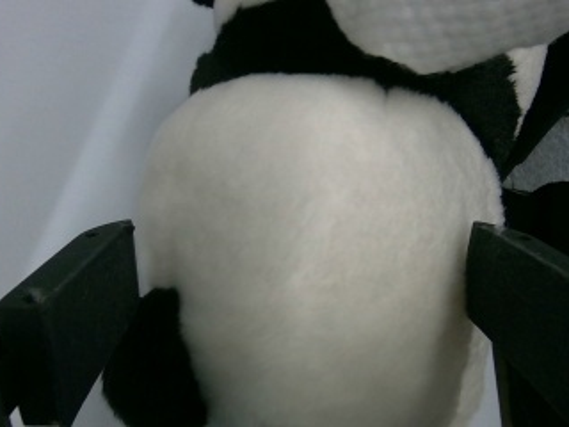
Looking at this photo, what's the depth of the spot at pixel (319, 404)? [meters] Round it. 0.10 meters
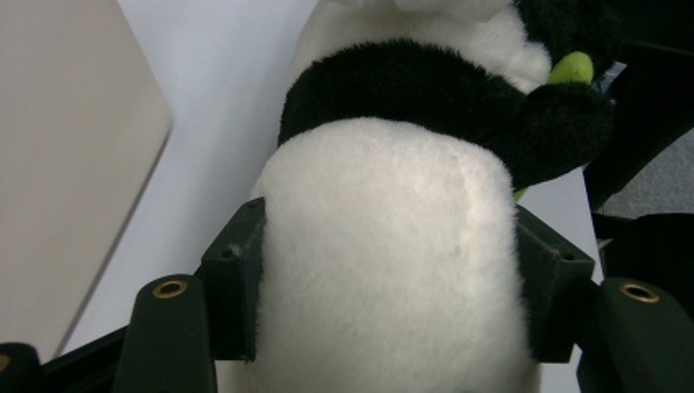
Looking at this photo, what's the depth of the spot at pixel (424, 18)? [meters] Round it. 0.12 meters
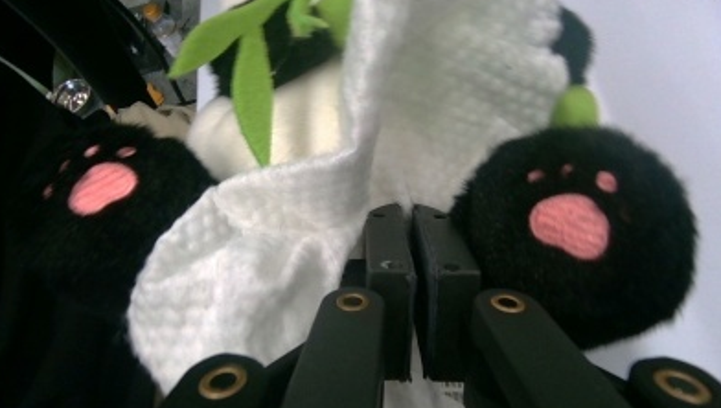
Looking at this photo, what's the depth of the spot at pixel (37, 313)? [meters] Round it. 0.26 meters
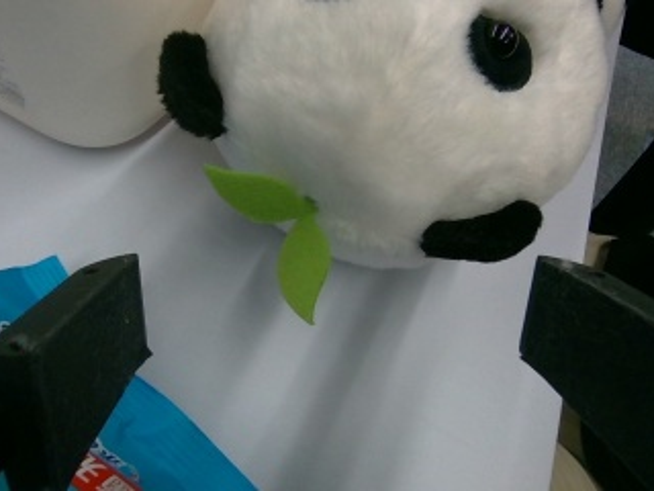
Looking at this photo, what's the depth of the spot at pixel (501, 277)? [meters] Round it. 0.21 meters
